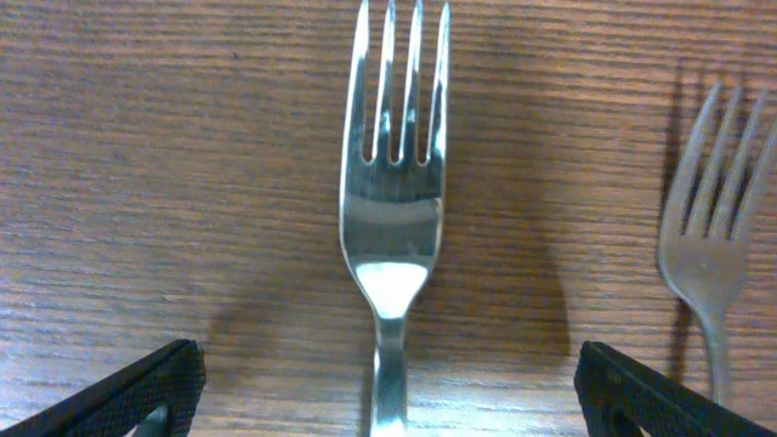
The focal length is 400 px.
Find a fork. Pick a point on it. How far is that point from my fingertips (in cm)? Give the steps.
Where the fingertips would meet: pixel (384, 361), depth ≈ 9.5 cm
Fork: pixel (702, 242), depth ≈ 10.6 cm
Ahead = object depth - fingertip depth = 10.6 - 9.5 = 1.1 cm
Right of the fingertips ≈ 8.6 cm
Down from the fingertips ≈ -2.8 cm
Total distance = sqrt(ahead^2 + right^2 + down^2) = sqrt(1.1^2 + 8.6^2 + (-2.8)^2) = 9.1 cm
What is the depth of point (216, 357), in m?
0.10
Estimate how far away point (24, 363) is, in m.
0.10
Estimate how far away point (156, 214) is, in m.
0.10
